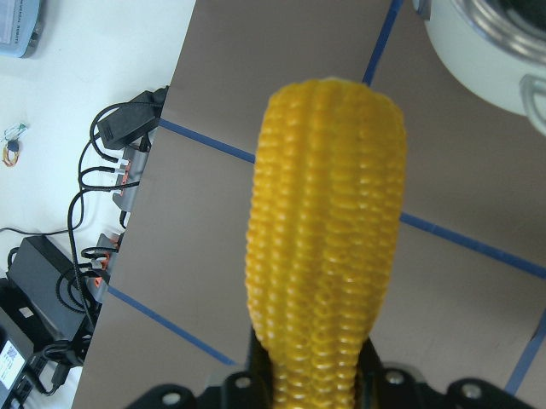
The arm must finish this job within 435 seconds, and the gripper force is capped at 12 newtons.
- What is the distance between the camera and pixel (65, 222)? I need it in centimeters. Answer in JSON.
- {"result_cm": 66.0}
- Between pixel (2, 123) and pixel (138, 321), what's closest to the camera? Answer in JSON.
- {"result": "pixel (138, 321)"}
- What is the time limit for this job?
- 435 seconds
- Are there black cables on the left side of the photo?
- Yes, several black cables are on the left side.
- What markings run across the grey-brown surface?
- Straight blue lines
- From this vantage point, how far off is pixel (113, 242)? I need it in centimeters. Answer in JSON.
- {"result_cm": 61.2}
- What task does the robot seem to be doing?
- It seems to be holding or moving an ear of corn with its gripper.
- Find the depth of the corn @ (323, 230). I need it in centimeters. Answer in JSON.
- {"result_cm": 12.9}
